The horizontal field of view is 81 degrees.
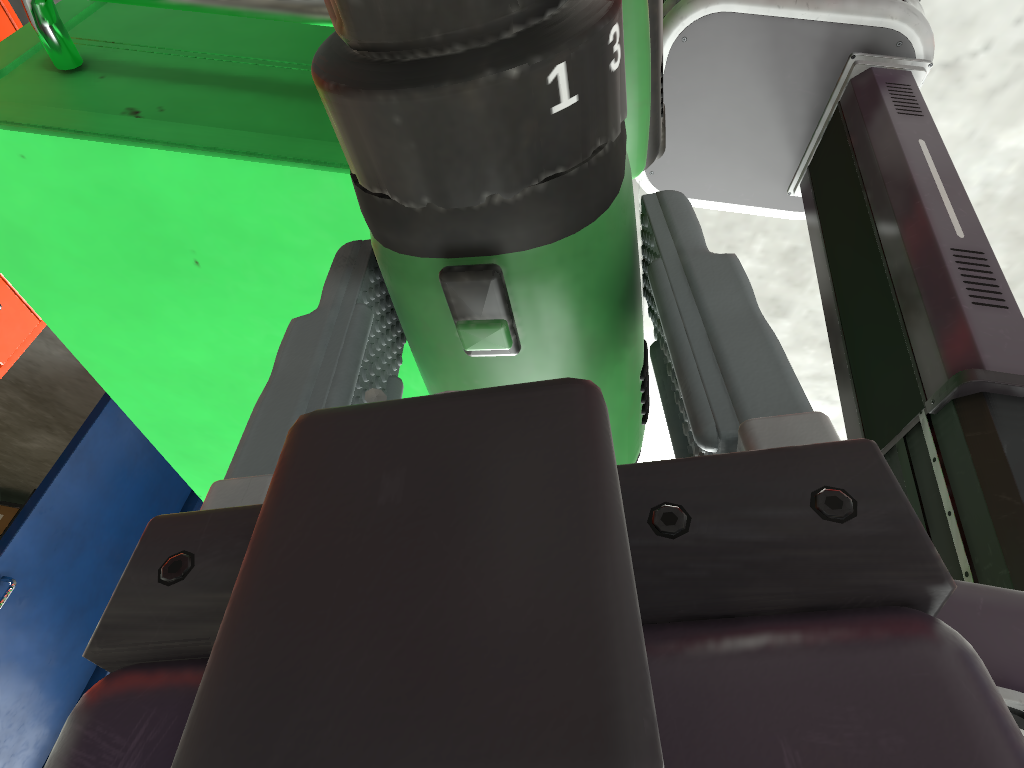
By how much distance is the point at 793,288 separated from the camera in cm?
167.5

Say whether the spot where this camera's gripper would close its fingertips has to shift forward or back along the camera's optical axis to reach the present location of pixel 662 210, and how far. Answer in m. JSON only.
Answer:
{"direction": "back", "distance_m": 0.021}

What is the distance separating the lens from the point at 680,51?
100.9 centimetres

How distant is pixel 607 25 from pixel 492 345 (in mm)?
61

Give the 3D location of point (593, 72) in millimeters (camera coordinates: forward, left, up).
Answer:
(102, -14, 53)

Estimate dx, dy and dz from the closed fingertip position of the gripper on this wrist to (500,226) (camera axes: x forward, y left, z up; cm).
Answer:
(-4.3, 0.3, -0.2)

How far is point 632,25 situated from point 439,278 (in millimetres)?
161

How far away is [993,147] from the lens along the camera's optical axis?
1284 mm

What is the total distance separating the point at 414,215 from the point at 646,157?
0.589 ft

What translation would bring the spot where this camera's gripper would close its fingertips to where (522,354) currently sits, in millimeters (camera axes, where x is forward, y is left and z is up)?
(-23, -2, -24)

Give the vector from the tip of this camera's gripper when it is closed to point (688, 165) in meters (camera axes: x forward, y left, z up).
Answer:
(1.014, -0.342, 0.393)

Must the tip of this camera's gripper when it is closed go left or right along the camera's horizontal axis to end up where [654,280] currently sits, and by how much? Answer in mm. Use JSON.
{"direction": "right", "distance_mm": 28}

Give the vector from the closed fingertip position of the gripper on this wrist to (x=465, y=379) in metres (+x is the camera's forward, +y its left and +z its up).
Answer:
(-0.013, 0.012, -0.030)

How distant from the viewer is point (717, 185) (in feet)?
3.914

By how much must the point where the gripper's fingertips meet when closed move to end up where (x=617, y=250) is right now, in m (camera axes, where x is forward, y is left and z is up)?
(-0.029, -0.021, -0.003)

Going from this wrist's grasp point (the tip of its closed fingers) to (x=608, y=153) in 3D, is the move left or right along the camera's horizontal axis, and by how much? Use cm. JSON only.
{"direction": "right", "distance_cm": 1.8}

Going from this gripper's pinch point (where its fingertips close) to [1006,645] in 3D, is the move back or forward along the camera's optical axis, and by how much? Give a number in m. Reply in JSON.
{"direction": "forward", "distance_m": 0.191}

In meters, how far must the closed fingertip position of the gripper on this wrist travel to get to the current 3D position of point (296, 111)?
0.374

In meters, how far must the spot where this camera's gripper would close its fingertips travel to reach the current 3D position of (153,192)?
0.407

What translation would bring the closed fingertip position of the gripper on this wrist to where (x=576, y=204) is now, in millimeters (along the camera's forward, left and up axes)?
(-43, -11, 3)
